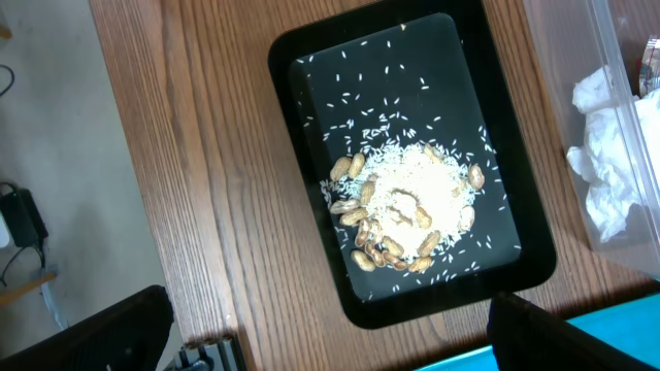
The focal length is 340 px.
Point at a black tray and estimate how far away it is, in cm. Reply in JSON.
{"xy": [466, 98], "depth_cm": 31.7}
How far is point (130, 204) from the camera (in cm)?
115.6
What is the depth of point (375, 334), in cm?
33.1
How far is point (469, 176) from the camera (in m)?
0.316
